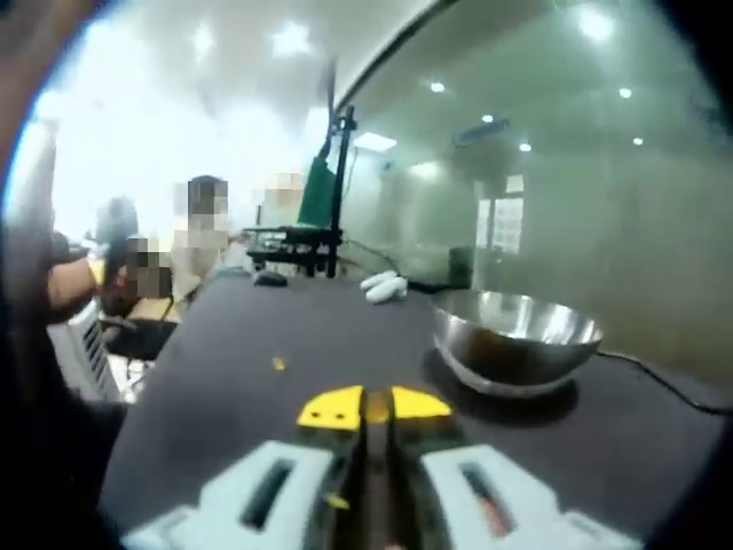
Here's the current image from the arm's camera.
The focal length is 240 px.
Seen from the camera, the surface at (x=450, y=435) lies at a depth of 6 centimeters.
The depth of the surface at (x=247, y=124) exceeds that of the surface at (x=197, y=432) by 259 centimeters.
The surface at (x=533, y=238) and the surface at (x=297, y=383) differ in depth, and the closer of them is the surface at (x=297, y=383).
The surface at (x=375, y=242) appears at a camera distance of 132 centimeters.
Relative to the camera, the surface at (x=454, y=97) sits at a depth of 69 centimeters.
